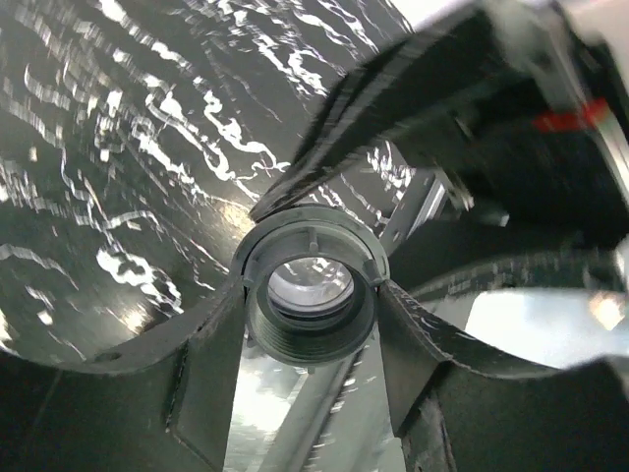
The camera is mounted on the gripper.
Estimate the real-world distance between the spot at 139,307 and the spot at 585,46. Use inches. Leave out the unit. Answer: 12.1
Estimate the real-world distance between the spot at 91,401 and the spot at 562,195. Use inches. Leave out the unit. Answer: 5.6
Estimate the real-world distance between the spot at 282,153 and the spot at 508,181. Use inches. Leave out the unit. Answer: 11.5
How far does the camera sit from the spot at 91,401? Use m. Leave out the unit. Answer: 0.049
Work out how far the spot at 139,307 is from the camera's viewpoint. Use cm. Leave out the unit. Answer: 29.8
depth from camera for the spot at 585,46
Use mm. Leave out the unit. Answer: 101
